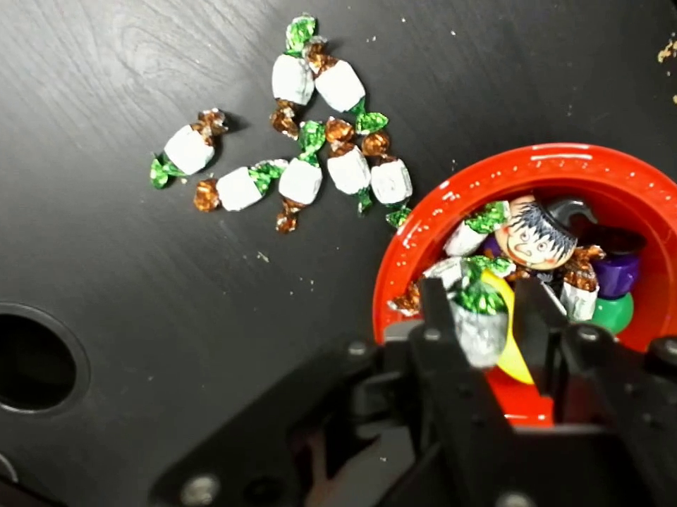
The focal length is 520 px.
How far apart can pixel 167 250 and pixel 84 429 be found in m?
0.150

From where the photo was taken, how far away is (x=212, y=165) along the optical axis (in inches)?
11.75

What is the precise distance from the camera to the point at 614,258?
250mm

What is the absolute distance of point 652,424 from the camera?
8.4 centimetres

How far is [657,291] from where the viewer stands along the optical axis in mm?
258

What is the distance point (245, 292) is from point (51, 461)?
196mm

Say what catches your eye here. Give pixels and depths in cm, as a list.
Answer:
- red bowl [564, 160]: 22.9 cm
- black table [226, 282]: 32.3 cm
- loose sweets [300, 182]: 28.6 cm

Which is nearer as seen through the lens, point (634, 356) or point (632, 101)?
point (634, 356)

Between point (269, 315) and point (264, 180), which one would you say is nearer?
point (264, 180)

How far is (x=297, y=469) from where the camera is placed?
95 millimetres

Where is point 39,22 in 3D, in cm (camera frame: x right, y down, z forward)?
(-15.2, -11.8, 28.0)

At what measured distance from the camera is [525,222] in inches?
9.42

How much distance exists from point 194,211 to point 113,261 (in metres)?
0.061

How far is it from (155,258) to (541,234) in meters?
0.222

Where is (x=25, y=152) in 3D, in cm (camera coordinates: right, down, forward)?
(-17.3, -5.6, 30.4)

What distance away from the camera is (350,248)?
30.9 centimetres

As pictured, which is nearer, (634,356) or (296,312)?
(634,356)

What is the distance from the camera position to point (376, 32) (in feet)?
0.877
